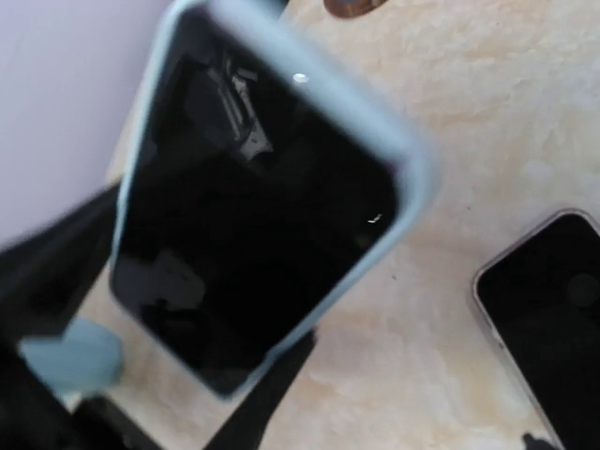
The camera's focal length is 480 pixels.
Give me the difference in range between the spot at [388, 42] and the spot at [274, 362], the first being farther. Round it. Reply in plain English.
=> Along the optical axis, the spot at [388, 42] is offset behind the spot at [274, 362] by 9 inches.
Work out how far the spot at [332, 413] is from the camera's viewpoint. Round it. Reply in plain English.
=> The spot at [332, 413] lies at roughly 12 inches from the camera.
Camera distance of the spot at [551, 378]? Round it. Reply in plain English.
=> The picture puts the spot at [551, 378] at a depth of 8 inches.
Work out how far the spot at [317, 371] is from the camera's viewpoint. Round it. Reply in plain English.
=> In this image, the depth of the spot at [317, 371] is roughly 12 inches.
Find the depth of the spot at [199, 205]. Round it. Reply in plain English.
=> Seen from the camera, the spot at [199, 205] lies at a depth of 5 inches.
